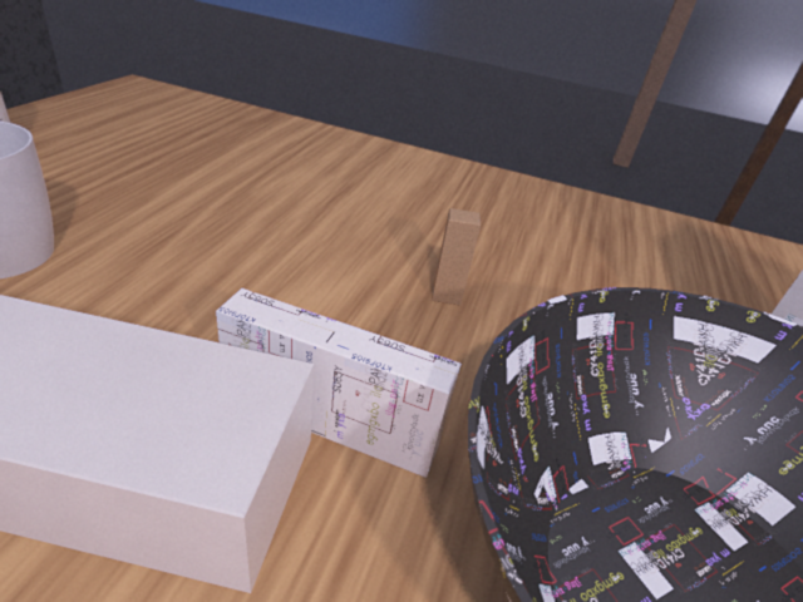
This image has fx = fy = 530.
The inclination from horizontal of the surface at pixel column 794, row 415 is 57°.
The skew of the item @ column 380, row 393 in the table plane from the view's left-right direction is 20°.
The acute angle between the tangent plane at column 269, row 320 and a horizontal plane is 1°.
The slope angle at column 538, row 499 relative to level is 49°.
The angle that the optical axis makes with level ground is 37°.
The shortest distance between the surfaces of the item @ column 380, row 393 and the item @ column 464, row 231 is 12 centimeters.
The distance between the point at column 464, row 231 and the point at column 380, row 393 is 15 centimeters.
